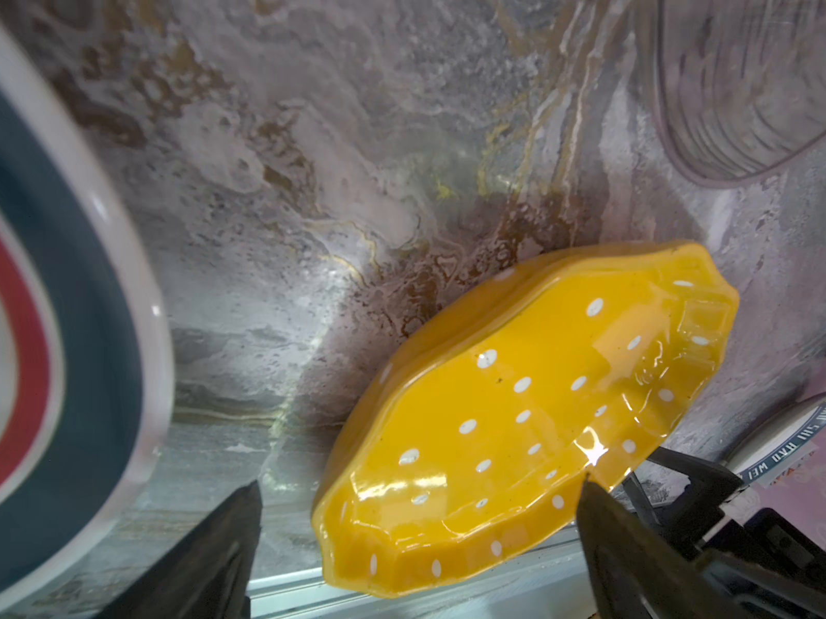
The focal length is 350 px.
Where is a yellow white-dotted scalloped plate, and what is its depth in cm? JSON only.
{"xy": [552, 377], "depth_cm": 14.4}
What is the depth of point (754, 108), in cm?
11.9
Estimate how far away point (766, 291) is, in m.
0.204
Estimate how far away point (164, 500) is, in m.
0.115
